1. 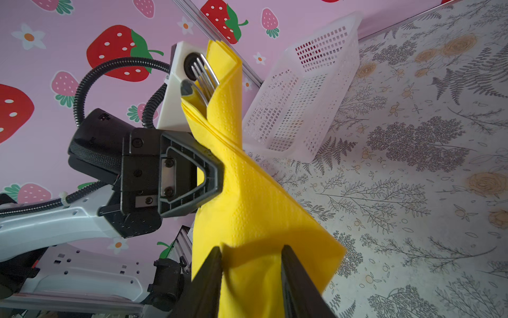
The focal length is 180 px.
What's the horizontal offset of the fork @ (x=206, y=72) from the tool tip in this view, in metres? It's 0.030 metres to the left.
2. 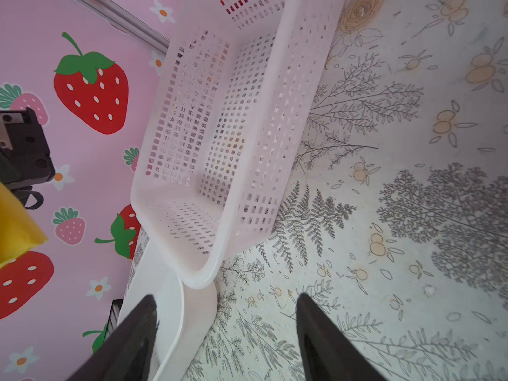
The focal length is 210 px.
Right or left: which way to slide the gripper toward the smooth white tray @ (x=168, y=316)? I'd say left.
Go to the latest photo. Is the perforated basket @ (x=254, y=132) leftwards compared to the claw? no
